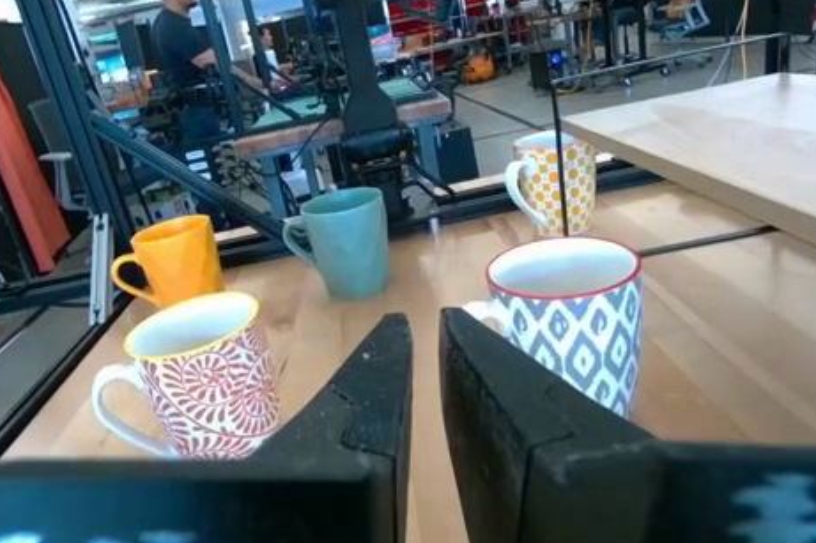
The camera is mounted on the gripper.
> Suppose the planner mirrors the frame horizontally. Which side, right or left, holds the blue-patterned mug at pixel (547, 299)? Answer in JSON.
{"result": "left"}
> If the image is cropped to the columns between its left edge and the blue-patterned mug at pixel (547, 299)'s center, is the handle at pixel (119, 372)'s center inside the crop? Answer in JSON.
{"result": "yes"}
